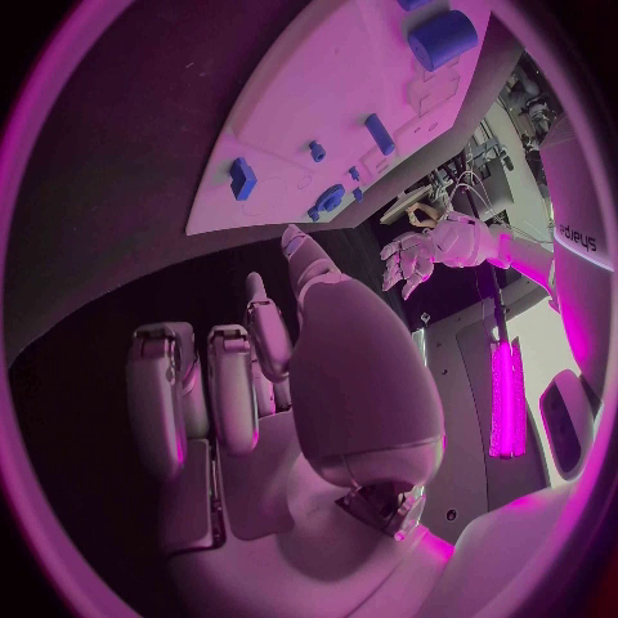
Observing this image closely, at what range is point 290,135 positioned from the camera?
11.6 cm

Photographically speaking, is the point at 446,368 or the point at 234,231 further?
the point at 446,368

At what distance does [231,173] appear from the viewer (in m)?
0.127

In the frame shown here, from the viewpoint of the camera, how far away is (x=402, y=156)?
0.273 metres

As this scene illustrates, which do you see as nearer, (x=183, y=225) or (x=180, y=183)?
(x=180, y=183)

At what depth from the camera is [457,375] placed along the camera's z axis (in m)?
1.433

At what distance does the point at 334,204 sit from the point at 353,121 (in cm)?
17.0

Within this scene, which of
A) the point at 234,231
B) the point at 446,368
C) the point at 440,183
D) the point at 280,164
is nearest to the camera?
the point at 280,164

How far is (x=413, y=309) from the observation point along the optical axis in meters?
2.633

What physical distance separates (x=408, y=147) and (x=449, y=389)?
6.518 feet

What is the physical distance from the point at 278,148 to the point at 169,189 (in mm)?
98

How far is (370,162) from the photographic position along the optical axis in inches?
9.58

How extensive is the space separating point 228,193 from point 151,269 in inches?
5.00

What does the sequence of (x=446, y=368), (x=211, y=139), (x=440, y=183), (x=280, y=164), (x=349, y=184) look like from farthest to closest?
1. (x=446, y=368)
2. (x=440, y=183)
3. (x=349, y=184)
4. (x=280, y=164)
5. (x=211, y=139)

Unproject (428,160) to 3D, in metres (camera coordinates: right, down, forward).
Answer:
(0.381, -0.368, 0.380)

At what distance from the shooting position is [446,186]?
983 millimetres

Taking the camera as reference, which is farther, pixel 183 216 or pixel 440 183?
pixel 440 183

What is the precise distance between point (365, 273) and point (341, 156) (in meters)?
1.574

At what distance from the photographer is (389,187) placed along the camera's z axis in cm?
47.0

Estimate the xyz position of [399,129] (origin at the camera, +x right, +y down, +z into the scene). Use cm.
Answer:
(14.6, -22.2, 18.9)

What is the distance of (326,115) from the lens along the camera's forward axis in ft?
0.366

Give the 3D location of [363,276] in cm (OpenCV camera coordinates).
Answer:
(57.4, -25.6, 162.0)

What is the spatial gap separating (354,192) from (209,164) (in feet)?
1.052
